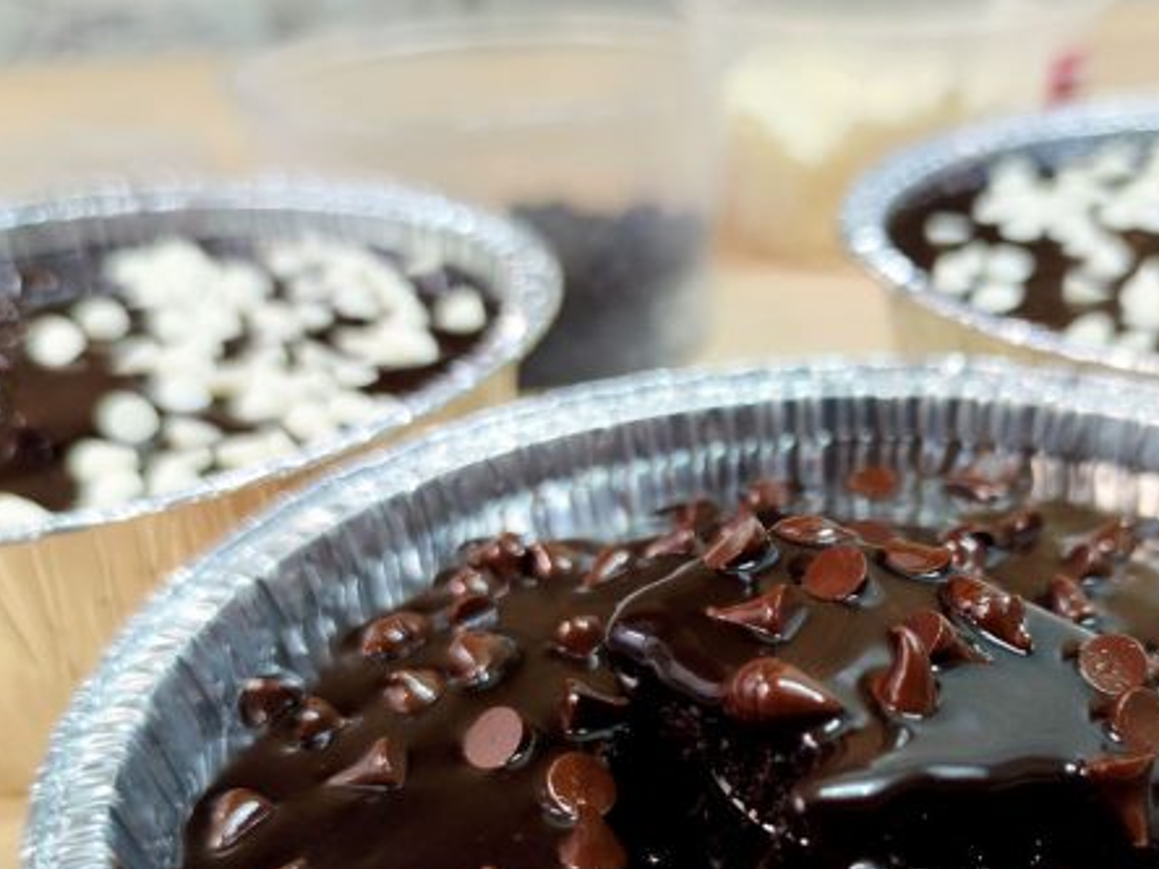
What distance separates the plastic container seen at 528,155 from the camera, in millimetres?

Maybe 351mm.

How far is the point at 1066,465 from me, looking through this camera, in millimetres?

That's 275mm.

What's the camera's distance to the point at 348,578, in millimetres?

It's about 255mm away.

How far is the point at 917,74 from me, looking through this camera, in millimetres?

396mm.

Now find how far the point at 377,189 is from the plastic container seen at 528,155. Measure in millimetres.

Roughly 23mm in a straight line.

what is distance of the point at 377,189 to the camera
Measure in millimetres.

I'd say 351mm.

